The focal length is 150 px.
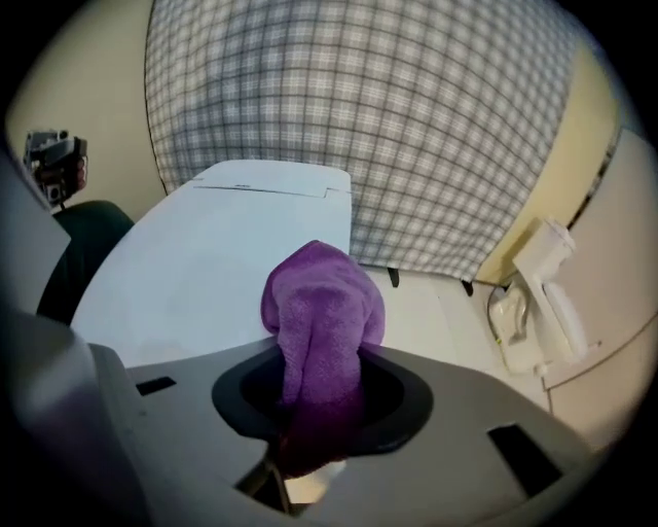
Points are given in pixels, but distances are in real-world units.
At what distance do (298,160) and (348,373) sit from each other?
1.840 ft

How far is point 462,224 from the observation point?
56.2 centimetres

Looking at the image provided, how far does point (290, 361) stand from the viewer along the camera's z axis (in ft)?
0.257

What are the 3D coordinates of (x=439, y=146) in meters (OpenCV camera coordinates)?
(0.366, -0.381, 0.375)

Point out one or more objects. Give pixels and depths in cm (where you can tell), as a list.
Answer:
- cloth (321, 314): 9.2 cm
- lid (195, 258)

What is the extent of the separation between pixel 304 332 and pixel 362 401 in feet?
0.183

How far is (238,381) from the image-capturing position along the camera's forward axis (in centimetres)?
5.0

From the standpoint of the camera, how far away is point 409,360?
6.8 centimetres

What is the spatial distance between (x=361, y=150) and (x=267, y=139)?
12.05 inches

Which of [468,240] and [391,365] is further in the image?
[468,240]

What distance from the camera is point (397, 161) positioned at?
1.424 feet

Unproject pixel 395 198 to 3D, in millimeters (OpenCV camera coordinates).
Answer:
(250, -240, 528)

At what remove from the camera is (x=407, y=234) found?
2.060 ft

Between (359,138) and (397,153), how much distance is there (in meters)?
0.133

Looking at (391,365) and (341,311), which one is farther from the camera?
(341,311)

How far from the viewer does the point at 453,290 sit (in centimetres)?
74.0

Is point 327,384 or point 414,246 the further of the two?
point 414,246

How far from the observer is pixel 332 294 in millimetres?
97
